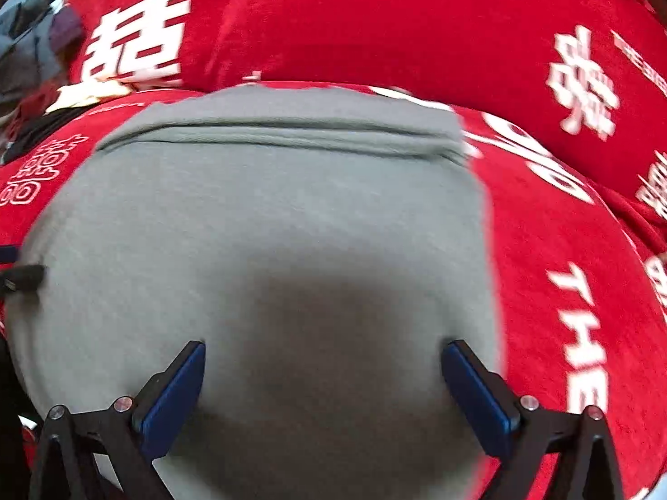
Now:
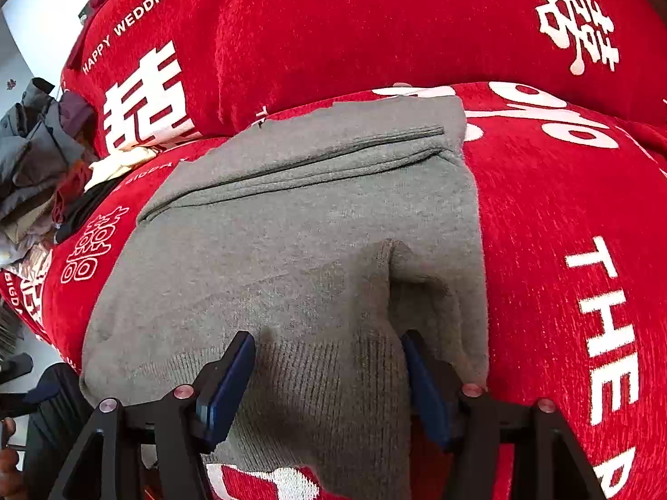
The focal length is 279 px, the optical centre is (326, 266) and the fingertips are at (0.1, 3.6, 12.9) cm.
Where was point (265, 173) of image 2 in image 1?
[261, 125]
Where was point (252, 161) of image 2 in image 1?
[247, 112]
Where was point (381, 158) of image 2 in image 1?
[389, 143]
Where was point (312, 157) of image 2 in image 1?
[315, 123]
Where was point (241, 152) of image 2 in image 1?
[231, 103]
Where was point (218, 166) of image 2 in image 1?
[203, 110]
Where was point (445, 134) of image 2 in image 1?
[454, 141]
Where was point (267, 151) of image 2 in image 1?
[263, 107]
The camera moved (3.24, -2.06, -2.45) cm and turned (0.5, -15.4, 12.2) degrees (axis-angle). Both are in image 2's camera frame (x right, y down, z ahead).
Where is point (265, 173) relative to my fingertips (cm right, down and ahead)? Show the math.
Same point in image 1: (261, 125)
Lens distortion: too large to triangulate
Estimated depth ≈ 23.7 cm
Right of the camera ≈ -5.5 cm
Down from the camera ≈ -8.3 cm
From the fingertips = (right, down, depth) - fingertips = (-5.5, -8.3, 23.7) - (0.1, 3.6, 12.9) = (-5.6, -11.9, 10.8) cm
Between the fingers? no
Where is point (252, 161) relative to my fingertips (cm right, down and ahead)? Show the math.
Same point in image 1: (247, 112)
Lens distortion: too large to triangulate
Estimated depth ≈ 24.7 cm
Right of the camera ≈ -7.0 cm
Down from the camera ≈ -10.0 cm
From the fingertips = (right, down, depth) - fingertips = (-7.0, -10.0, 24.7) - (0.1, 3.6, 12.9) = (-7.1, -13.6, 11.8) cm
Between the fingers? no
